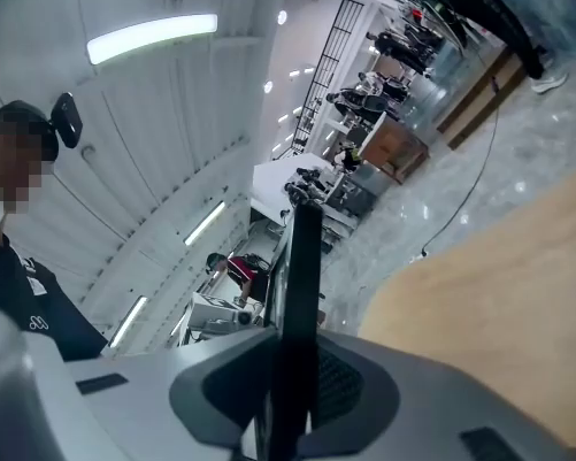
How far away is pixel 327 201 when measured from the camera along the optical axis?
3116mm

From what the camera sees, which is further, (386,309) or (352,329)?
(352,329)

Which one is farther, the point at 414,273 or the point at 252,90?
the point at 252,90

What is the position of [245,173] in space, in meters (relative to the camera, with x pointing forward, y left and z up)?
(3.914, 0.982, 1.344)

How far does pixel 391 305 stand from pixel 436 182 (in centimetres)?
152.3

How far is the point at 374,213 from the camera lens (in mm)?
2626

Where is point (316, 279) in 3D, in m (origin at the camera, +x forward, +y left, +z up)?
(0.094, -0.016, -0.028)

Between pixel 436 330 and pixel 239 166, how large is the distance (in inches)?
156.13

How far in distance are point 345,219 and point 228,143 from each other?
2.539 m

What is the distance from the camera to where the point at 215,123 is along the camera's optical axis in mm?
2375

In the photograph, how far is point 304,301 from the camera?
89mm

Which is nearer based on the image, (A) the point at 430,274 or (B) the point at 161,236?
(A) the point at 430,274

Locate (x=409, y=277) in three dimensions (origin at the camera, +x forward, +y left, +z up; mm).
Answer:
(542, -446, -165)

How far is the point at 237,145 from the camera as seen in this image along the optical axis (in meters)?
3.143

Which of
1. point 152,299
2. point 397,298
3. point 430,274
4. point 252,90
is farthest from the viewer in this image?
point 152,299

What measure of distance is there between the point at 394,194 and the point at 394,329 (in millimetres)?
2227

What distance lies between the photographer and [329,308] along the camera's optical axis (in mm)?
2114

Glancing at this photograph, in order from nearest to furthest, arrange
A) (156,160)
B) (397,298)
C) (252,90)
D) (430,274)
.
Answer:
(430,274) < (397,298) < (156,160) < (252,90)

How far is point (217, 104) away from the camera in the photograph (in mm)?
2162

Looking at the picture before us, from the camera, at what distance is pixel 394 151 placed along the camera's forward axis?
190.5 cm

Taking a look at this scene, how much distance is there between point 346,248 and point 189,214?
2972 millimetres

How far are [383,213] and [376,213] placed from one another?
0.276 metres

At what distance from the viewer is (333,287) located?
7.890ft
